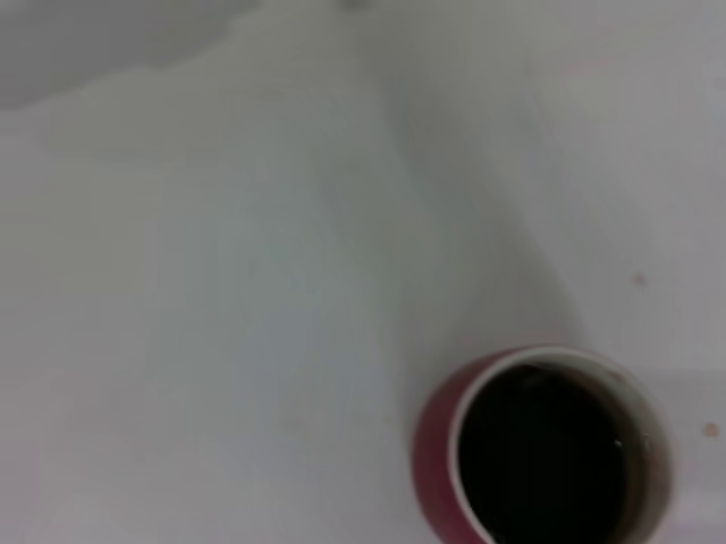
### Give the 3D distance separating the point at (x=50, y=163) and the point at (x=647, y=39). Reply in plain English.
324mm

### Which one's further back, the point at (x=647, y=39) or the point at (x=248, y=278)? Reply in plain English.
My answer is the point at (x=647, y=39).

### For the log: distance between the point at (x=385, y=227) and the point at (x=248, y=278)? Reply in plain English.
72mm or so.

### If I drew a straight line from the point at (x=236, y=280) to the point at (x=648, y=498), how long would it be? Reply in plain English.
About 201mm, straight-line.

